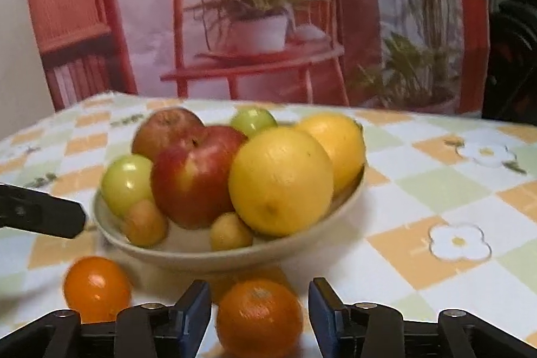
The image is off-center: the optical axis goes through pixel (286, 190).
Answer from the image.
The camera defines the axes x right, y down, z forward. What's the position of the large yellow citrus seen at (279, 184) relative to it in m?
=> 0.009, -0.004, 0.191
